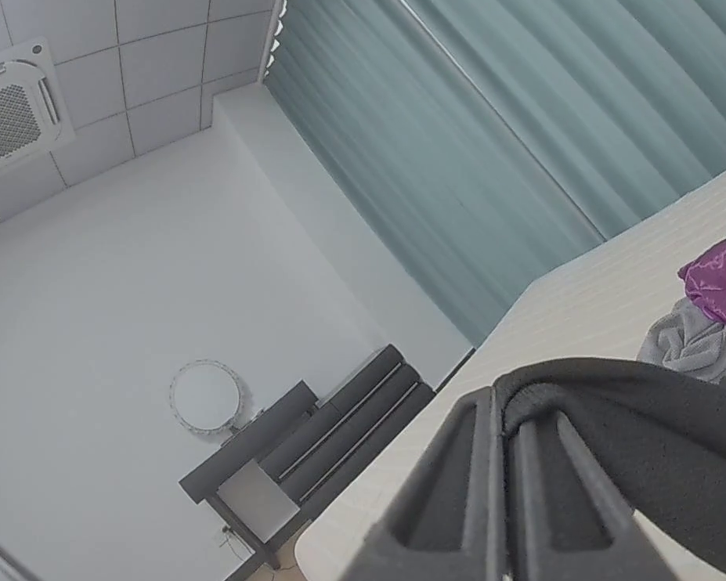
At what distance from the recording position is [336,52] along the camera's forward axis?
2.377m

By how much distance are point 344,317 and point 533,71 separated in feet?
7.643

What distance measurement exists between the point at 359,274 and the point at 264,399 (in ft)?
3.650

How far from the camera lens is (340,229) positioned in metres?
3.128

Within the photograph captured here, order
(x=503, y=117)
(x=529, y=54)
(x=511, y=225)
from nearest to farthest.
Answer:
(x=529, y=54) < (x=503, y=117) < (x=511, y=225)

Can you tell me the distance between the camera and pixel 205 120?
131.72 inches

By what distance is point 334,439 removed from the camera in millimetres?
2700

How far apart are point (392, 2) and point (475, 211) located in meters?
1.266

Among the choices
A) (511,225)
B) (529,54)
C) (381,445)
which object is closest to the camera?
(529,54)

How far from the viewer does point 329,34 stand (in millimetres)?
2330

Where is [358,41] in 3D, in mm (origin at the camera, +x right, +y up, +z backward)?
(-102, 1453, -2169)

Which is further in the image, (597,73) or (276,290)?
(276,290)

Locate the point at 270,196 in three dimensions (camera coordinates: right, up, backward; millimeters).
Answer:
(-728, 686, -3160)

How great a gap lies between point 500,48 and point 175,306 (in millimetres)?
2715

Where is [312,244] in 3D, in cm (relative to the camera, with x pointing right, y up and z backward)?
(-36.9, 32.2, -305.0)

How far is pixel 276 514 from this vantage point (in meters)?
2.723

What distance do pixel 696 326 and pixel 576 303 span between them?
733mm

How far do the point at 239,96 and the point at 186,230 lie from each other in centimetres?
114.6

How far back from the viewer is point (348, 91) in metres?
2.499

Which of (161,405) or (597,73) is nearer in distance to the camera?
(597,73)

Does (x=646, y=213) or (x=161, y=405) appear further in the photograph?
(x=161, y=405)

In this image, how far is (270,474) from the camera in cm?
254.5

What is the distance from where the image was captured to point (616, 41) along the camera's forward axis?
1.125 meters
